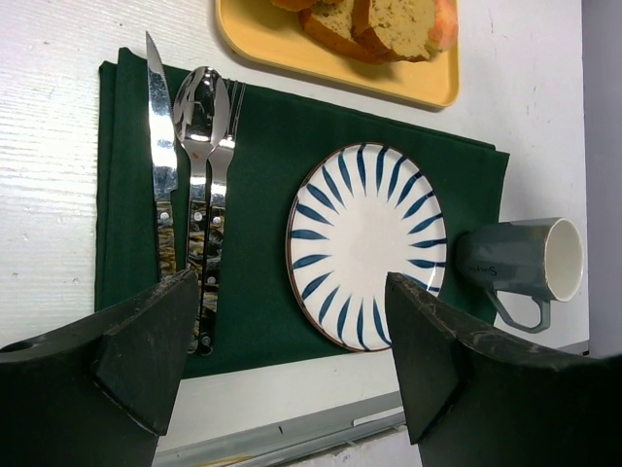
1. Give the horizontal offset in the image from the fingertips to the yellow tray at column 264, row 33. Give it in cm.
left: 3.1 centimetres
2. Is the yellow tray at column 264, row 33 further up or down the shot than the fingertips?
up
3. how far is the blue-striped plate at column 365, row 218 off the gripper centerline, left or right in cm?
right: 6.6 centimetres
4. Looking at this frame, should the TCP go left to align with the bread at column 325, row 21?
no
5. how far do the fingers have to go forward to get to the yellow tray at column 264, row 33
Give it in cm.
27.1 centimetres
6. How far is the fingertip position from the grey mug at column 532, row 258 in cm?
31.4 centimetres
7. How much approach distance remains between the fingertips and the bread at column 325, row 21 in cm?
28.6 centimetres
